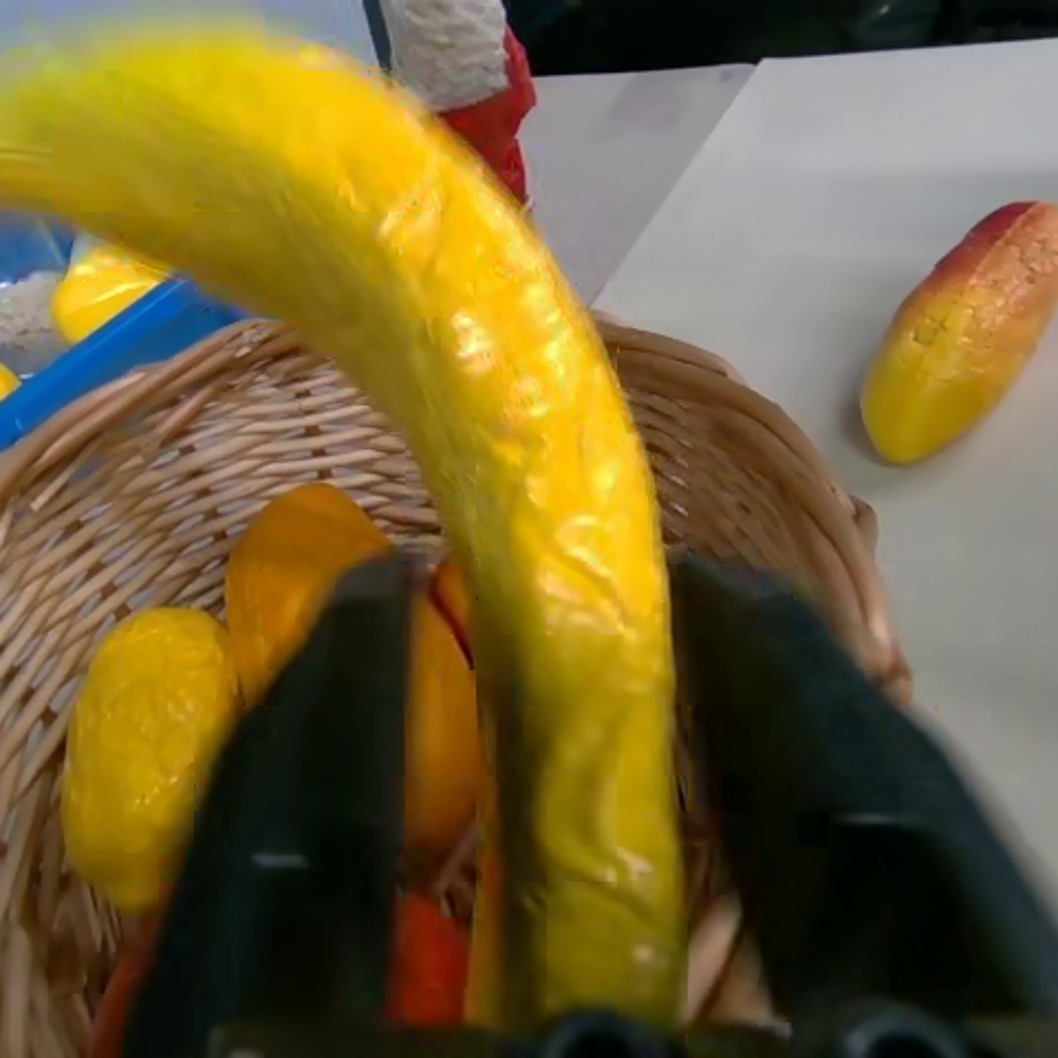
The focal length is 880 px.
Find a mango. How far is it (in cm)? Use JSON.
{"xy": [964, 336], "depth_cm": 27.4}
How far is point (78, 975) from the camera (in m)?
0.205
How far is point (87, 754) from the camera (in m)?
0.207
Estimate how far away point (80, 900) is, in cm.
21.6
